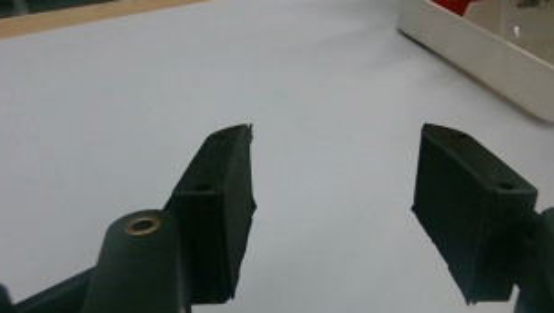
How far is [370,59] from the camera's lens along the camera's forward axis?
408mm

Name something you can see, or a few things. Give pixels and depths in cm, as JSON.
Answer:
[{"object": "tub", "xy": [525, 57], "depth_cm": 33.5}]

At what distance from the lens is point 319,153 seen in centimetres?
29.6

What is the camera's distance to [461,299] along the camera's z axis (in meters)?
0.218

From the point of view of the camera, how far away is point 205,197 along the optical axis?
79 mm

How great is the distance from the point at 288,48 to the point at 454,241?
342 millimetres

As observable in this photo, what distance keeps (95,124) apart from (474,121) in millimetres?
315

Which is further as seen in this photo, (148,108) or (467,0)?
(467,0)

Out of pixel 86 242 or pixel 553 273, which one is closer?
pixel 553 273

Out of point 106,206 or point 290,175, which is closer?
point 106,206

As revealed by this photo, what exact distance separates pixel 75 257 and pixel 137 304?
18.2 centimetres

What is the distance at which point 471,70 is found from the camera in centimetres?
38.9

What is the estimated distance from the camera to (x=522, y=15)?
0.385 metres

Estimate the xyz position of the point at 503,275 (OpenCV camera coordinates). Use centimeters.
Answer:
(4.9, 2.6, 8.0)

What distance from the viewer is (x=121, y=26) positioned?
0.398m

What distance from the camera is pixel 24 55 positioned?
1.137 feet

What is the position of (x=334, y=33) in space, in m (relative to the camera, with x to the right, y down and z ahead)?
(0.064, -0.136, 0.440)

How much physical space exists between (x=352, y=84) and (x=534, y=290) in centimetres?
31.5
